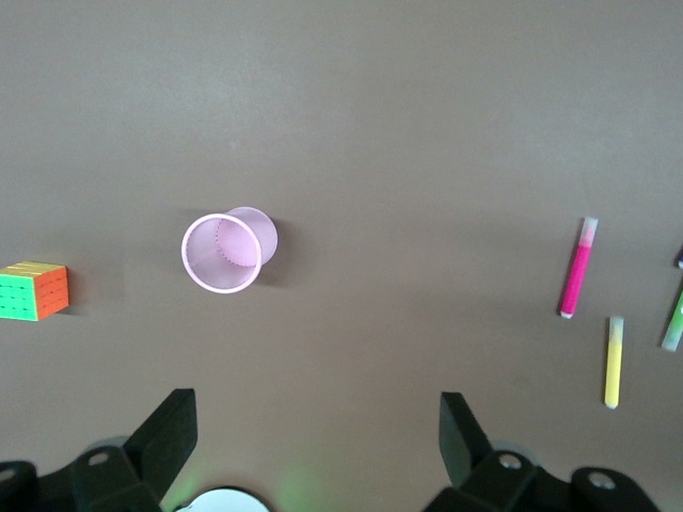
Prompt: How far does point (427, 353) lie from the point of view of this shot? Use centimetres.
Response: About 57.6 centimetres.

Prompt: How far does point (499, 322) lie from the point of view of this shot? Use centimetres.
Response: About 55.9 centimetres.

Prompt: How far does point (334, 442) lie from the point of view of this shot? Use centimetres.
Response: About 61.9 centimetres.

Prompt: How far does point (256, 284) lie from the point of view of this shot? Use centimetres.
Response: About 56.4 centimetres.

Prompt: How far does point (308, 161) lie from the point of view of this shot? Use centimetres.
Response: About 51.9 centimetres.

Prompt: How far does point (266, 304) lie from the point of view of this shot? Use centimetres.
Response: About 57.0 centimetres.

